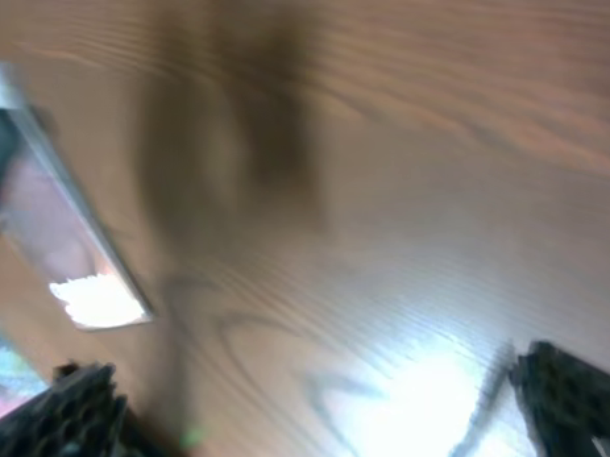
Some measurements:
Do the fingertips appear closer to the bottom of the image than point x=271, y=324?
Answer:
Yes.
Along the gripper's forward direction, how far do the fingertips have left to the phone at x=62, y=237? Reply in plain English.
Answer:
The gripper's remaining advance to be level with the phone at x=62, y=237 is 14.8 cm.
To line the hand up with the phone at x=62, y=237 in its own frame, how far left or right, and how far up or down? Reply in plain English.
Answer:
The in-plane displacement from the gripper axis to the phone at x=62, y=237 amounts to 13.8 cm left and 3.1 cm down.
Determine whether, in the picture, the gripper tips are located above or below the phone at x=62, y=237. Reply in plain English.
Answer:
In the picture, the gripper tips are below the phone at x=62, y=237.
